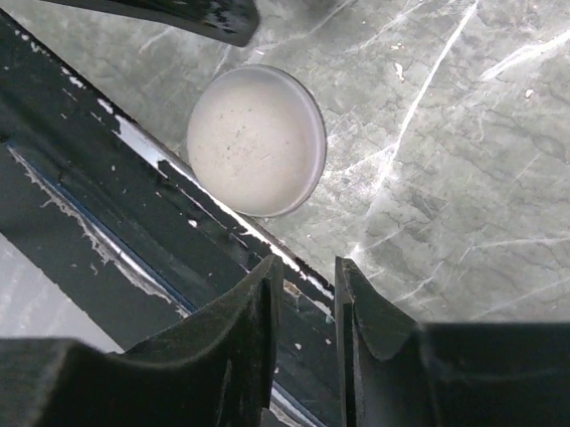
The spot at pixel (89, 323) is at a depth of 266 mm.
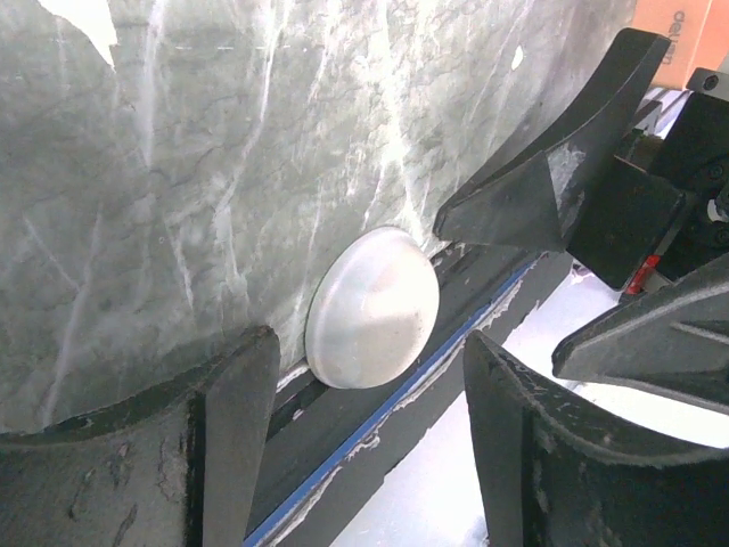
The spot at pixel (117, 128) is at a depth of 97 mm.
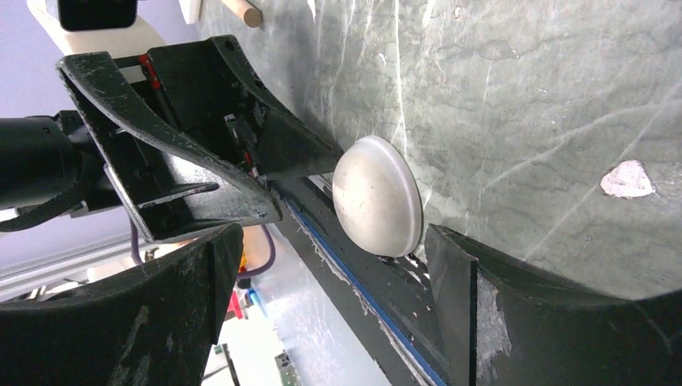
The spot at pixel (386, 195) is at a depth of 159 mm.
